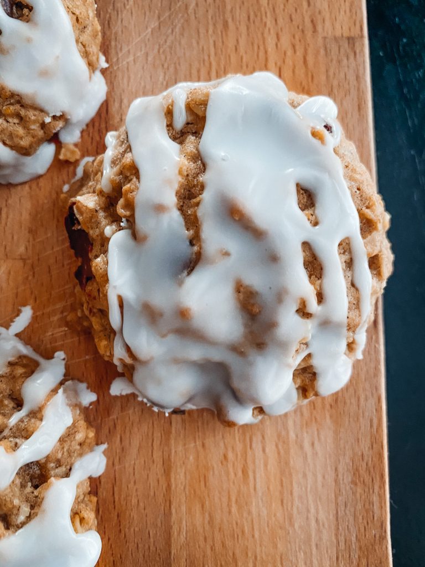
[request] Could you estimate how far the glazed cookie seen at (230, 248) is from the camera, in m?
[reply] Its depth is about 0.160m.
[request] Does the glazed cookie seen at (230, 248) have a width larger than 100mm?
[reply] nope
